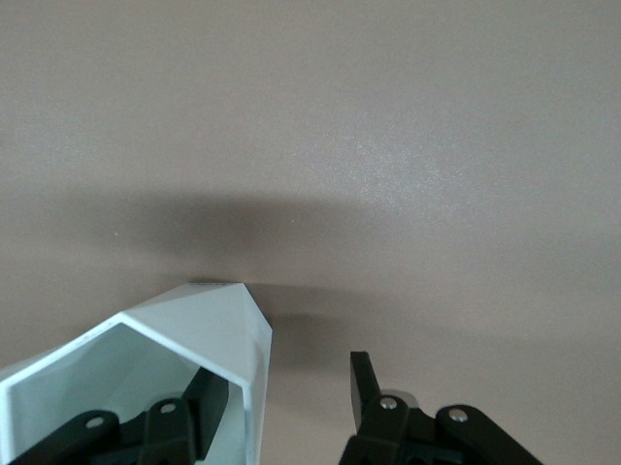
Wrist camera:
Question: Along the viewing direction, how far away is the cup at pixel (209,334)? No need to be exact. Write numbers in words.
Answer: fourteen centimetres

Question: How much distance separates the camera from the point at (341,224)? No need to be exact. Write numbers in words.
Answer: twenty centimetres

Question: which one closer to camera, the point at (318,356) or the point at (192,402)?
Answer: the point at (192,402)

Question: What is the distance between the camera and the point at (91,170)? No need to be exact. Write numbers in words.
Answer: twenty centimetres

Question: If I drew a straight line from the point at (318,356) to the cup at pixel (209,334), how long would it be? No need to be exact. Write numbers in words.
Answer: nine centimetres

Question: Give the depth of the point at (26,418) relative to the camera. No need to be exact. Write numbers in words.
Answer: thirteen centimetres

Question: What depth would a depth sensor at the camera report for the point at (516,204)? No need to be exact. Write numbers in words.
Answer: twenty centimetres

